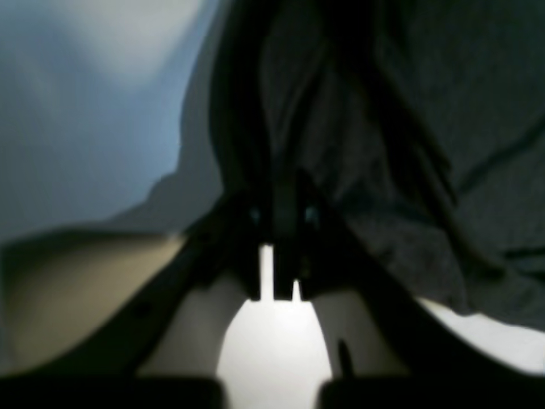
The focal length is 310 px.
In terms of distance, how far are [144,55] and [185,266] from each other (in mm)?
60

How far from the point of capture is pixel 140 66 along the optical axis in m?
0.09

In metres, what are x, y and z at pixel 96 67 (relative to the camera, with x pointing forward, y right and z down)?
(0.081, -0.046, -0.035)

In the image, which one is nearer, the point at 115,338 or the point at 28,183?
the point at 115,338

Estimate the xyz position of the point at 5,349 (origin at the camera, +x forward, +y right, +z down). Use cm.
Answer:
(8.7, -7.6, 4.1)

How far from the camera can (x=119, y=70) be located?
8.4 centimetres

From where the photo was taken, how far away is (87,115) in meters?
0.08

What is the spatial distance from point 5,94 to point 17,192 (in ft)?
0.08

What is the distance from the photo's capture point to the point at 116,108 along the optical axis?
0.09m

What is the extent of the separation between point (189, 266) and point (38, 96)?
0.183ft

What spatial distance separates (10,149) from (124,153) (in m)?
0.03

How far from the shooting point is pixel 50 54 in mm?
75

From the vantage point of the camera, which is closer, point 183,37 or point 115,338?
point 115,338

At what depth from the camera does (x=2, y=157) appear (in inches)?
2.95

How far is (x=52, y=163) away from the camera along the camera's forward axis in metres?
0.08

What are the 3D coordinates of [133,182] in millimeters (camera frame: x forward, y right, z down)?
(93, -42, -7)

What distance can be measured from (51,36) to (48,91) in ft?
0.04

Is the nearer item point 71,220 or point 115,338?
point 115,338

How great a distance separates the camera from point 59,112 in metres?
0.08

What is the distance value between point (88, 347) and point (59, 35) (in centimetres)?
7.2

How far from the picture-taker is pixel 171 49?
91 mm
